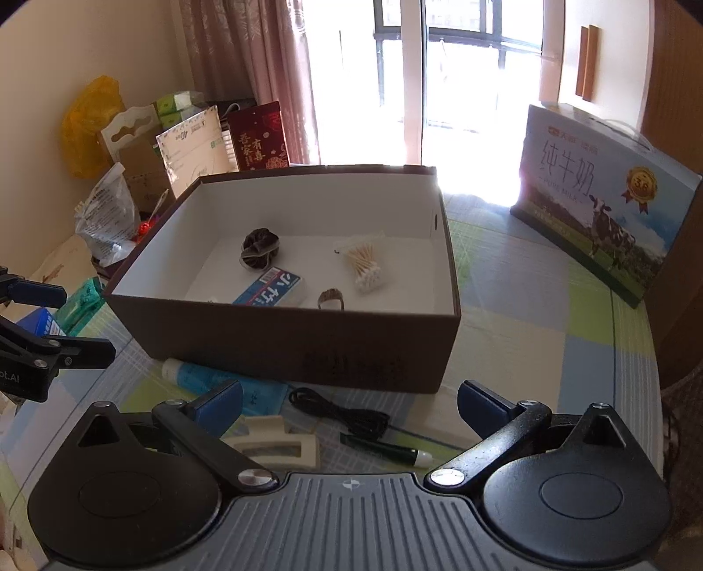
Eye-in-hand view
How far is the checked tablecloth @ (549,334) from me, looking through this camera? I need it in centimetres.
Roughly 34.1 cm.

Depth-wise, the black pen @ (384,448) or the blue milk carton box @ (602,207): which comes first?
The black pen.

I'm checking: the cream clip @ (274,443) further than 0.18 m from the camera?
Yes.

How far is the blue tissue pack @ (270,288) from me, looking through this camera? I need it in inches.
Roughly 15.0 in.

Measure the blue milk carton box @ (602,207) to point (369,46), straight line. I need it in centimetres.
Roughly 278.6 cm.

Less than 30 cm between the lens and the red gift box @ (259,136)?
No.

